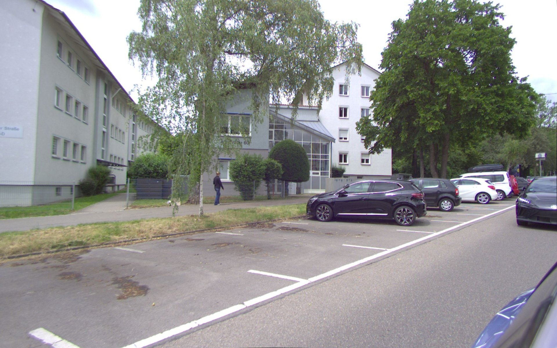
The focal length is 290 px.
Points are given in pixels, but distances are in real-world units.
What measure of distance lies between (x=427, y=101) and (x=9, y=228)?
24.4 m

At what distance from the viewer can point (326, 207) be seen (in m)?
9.99

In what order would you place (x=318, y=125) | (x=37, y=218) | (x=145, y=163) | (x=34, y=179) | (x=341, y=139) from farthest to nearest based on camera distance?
(x=341, y=139) > (x=318, y=125) > (x=145, y=163) > (x=34, y=179) > (x=37, y=218)

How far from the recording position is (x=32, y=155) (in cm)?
1362

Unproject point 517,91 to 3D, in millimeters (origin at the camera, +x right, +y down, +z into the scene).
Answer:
(15325, -4807, 18193)

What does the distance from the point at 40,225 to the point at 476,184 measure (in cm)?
1971

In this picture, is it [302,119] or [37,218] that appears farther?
[302,119]

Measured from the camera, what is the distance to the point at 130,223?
333 inches

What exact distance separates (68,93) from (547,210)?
73.4ft

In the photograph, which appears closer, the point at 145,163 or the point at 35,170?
the point at 35,170

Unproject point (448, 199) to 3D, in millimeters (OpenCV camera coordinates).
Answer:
(7542, 1186, 12508)

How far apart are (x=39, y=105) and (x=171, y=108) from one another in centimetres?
898

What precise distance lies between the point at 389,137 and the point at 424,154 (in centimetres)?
2490

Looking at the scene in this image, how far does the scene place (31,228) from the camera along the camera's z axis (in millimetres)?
7409

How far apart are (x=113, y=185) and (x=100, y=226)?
70.9 ft

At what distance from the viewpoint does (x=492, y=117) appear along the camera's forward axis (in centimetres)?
1793

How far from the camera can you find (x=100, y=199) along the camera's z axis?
16.1 m

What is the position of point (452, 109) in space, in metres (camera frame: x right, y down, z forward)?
(12.94, -4.26, 20.91)

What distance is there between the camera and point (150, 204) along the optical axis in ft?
44.8

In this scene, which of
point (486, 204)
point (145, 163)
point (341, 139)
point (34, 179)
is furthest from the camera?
point (341, 139)

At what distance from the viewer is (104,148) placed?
23295mm

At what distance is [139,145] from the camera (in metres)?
8.99

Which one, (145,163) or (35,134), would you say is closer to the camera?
(35,134)
